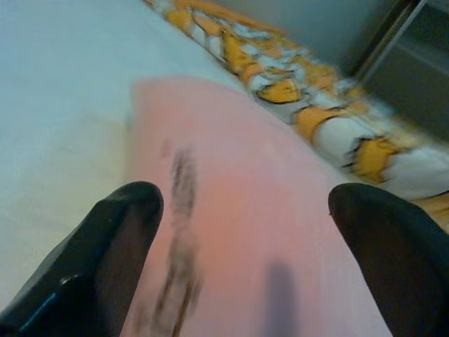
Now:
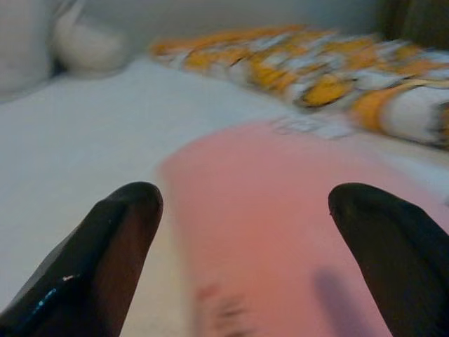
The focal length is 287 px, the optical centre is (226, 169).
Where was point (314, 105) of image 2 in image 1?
[270, 101]
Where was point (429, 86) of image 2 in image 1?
[357, 122]
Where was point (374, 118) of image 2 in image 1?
[311, 130]
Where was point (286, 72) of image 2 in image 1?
[257, 63]
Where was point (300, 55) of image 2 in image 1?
[273, 56]
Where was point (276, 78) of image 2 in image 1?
[246, 64]
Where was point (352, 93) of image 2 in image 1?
[302, 103]
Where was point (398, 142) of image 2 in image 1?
[320, 155]
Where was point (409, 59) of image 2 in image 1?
[354, 100]
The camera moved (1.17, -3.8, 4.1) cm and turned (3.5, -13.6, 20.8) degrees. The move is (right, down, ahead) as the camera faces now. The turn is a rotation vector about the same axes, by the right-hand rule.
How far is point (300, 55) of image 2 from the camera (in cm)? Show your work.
Same point in image 1: (273, 56)
Lens distortion: small
Without the rotation = (273, 56) rotated by (-3.5, 13.6, -20.8) degrees = (301, 48)
Shift in y = 48 - 55 = -7 px, too small to triangulate
Depth by eye ≈ 85.9 cm
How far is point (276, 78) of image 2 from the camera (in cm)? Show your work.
Same point in image 1: (246, 64)
Lens distortion: small
Without the rotation = (246, 64) rotated by (-3.5, 13.6, -20.8) degrees = (277, 68)
Shift in y = 68 - 78 = -10 px
Pixels from centre = 68 - 169 = -101 px
Depth = (focal length × move down - pixels from centre × move ahead) / shift = (287 × (-3.8) - (-101) × 4.1) / (-10) = (-1090.6 - (-414.1)) / (-10) = -676.5 / (-10) = 67.7 cm
